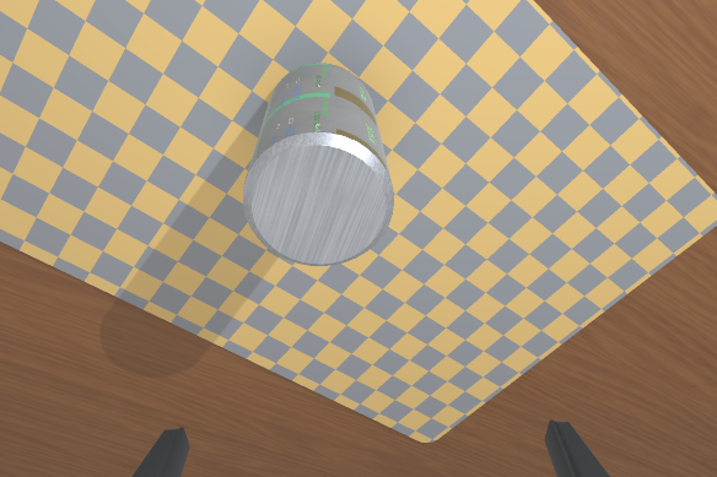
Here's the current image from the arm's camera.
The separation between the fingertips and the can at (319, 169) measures 11.8 cm.
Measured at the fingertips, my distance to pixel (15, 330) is 39.4 cm.
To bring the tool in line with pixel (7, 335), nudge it left.
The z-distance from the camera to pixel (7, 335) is 40.9 cm.
